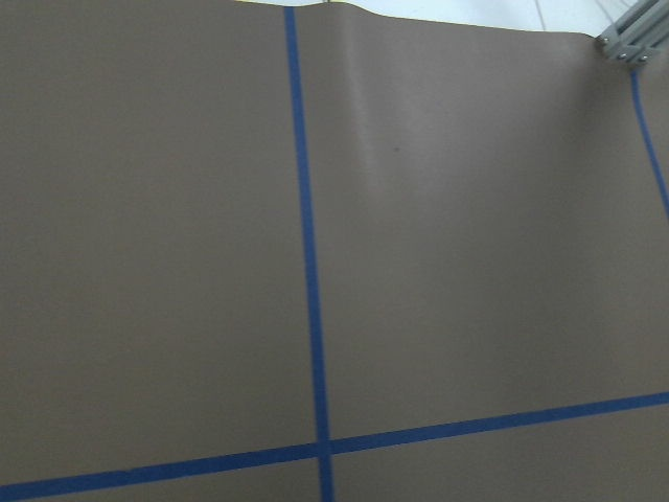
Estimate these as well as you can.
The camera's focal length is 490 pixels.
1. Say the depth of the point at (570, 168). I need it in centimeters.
51.1 cm
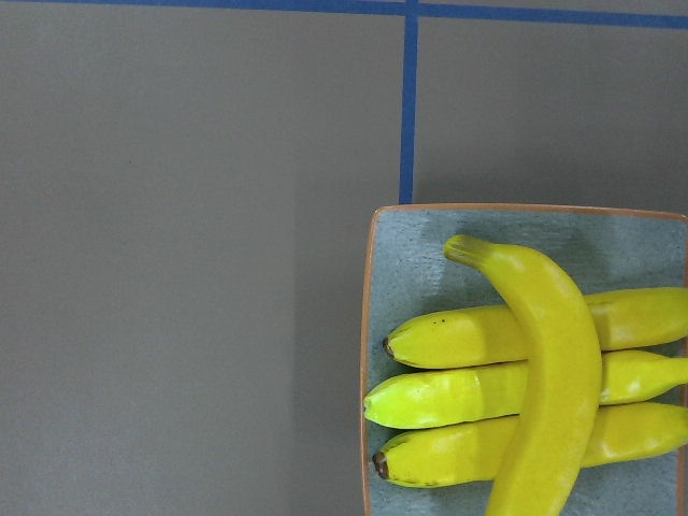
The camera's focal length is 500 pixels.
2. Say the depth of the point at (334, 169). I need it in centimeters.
37.6 cm
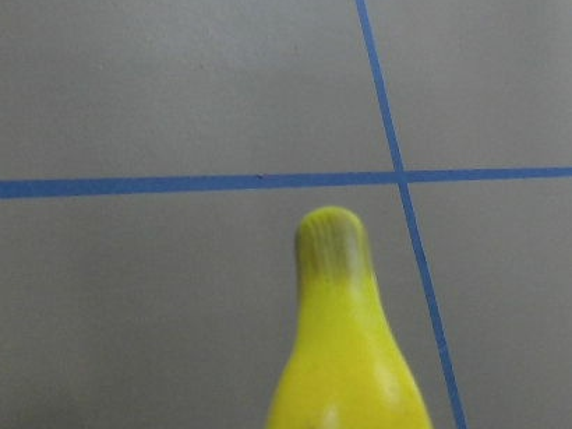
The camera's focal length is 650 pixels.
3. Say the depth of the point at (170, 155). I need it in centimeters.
41.8 cm
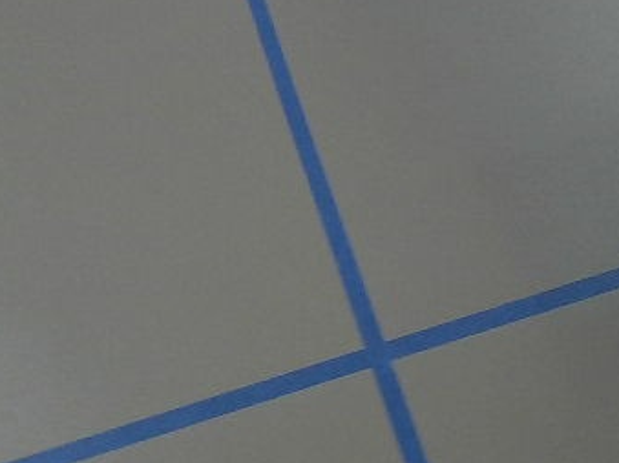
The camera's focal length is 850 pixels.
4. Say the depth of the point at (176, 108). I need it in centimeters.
45.7 cm
